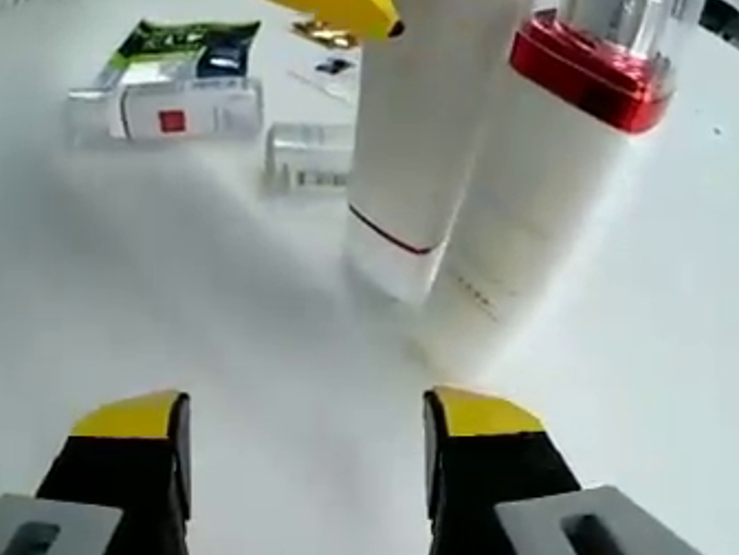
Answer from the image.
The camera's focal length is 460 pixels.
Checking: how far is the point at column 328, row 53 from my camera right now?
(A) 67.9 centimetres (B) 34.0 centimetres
B

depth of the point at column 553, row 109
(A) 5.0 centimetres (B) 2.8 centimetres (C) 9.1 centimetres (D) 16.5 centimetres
C

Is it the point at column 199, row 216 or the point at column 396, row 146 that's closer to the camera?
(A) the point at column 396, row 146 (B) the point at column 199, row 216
A

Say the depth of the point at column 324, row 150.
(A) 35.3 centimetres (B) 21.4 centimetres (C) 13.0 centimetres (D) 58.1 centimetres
B

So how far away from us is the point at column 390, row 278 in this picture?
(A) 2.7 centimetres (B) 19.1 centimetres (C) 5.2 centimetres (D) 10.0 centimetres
B

